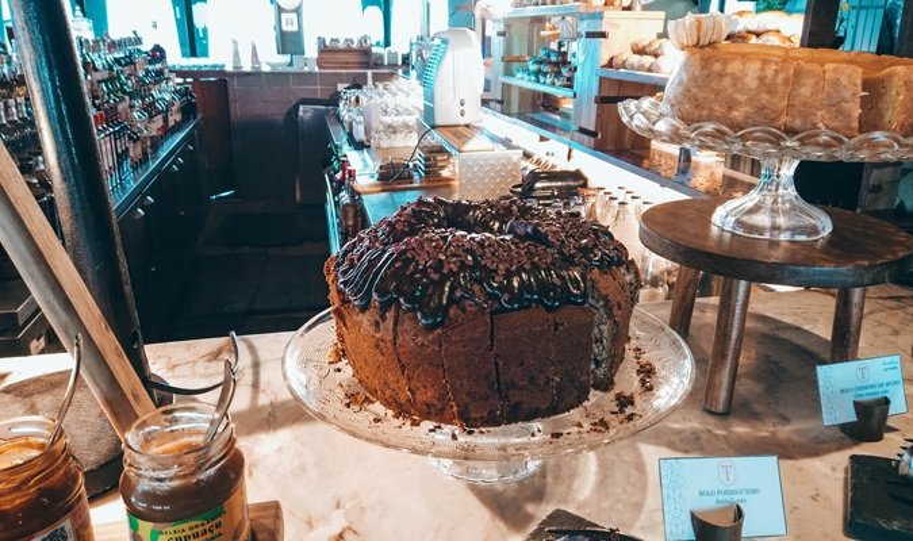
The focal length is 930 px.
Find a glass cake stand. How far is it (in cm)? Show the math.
Position in the image: (498, 440)
Endpoints: (307, 407), (685, 395)
Apparent span = √((685 − 307)² + (407 − 395)²) = 378 px
Real span ≈ 30.4 cm
Depth = focal length × real span / apparent span = 930 × 30.4 / 378 = 74.8 cm
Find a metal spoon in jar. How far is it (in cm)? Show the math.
Position in the image: (68, 390)
Endpoints: (53, 444), (81, 336)
Apparent span = √((81 − 53)² + (444 − 336)²) = 112 px
Real span ≈ 6.9 cm
Depth = focal length × real span / apparent span = 930 × 6.9 / 112 = 57.3 cm
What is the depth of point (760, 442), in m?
0.841
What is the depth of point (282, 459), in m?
0.807
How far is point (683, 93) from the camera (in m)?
0.904
